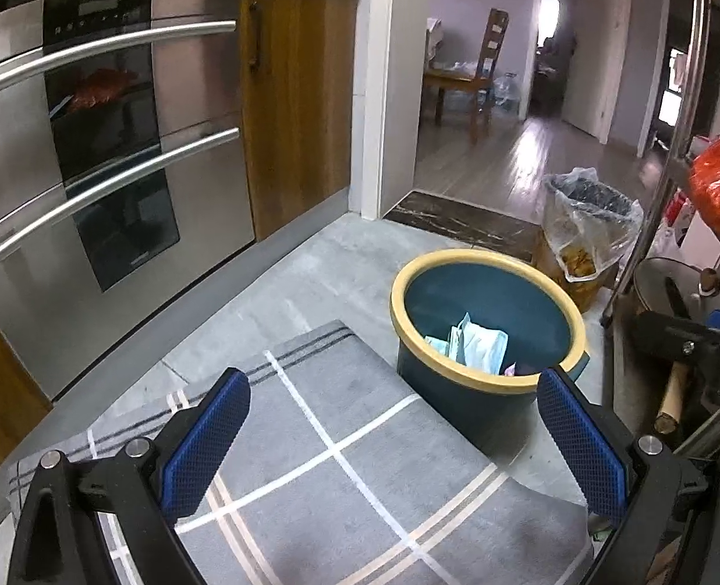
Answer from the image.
Operator: Which object lies further away from the lens, the surface at [356, 528] or the surface at [353, 317]?
Robot: The surface at [353, 317].
Operator: How far is the surface at [511, 329] from me, looking through this camera in centimeters? Roughly is fine. Write numbers in words.
Robot: Fifty-five centimetres.
Operator: What is the direct line distance between the surface at [356, 528] and the surface at [511, 329] in centimeters? Roughly is fine. Write numbers in words.
Robot: Forty-one centimetres.
Operator: Compute the depth of the surface at [329, 242] in camera coordinates. I need it in centimeters. Roughly is fine. Write numbers in words.
Robot: One hundred five centimetres.
Operator: quick check: the surface at [463, 497] or the surface at [145, 116] closer to cam?
Robot: The surface at [463, 497].
